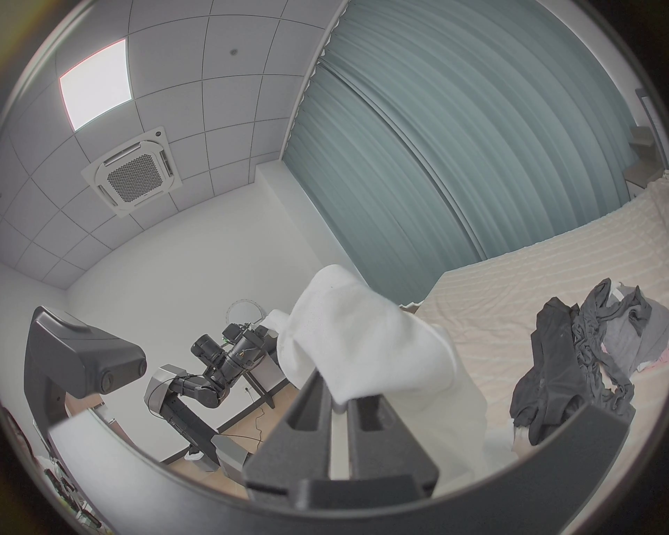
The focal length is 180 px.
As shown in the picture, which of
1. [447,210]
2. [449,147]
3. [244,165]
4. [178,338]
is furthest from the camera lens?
[244,165]

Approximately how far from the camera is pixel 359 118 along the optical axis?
141.4 centimetres

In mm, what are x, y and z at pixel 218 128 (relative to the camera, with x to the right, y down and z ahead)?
(-1273, -1525, 1454)

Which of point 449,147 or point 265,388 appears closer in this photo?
point 449,147

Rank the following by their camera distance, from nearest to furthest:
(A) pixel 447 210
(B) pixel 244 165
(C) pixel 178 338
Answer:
(A) pixel 447 210
(C) pixel 178 338
(B) pixel 244 165

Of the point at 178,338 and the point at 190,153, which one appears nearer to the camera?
the point at 190,153

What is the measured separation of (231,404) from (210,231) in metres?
2.399

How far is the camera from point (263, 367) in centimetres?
207.3

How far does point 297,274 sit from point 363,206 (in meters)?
1.354

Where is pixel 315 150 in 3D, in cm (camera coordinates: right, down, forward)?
(-24.2, -148.3, 204.4)

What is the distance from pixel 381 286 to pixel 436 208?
133.0 centimetres

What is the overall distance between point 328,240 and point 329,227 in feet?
0.686

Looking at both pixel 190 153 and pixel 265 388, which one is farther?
pixel 265 388

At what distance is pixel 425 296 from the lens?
197.4 centimetres

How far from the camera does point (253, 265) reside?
7.935 ft

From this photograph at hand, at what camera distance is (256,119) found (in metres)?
1.673

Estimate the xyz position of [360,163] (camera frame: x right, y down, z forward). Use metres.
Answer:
(0.277, -1.080, 1.711)

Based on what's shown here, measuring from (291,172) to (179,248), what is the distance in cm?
202.7

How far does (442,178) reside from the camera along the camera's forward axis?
1.207 meters

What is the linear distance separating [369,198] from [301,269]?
1.422 m

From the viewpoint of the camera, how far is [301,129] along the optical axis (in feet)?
6.574

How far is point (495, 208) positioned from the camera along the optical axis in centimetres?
101.2

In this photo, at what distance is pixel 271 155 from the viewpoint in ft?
7.976
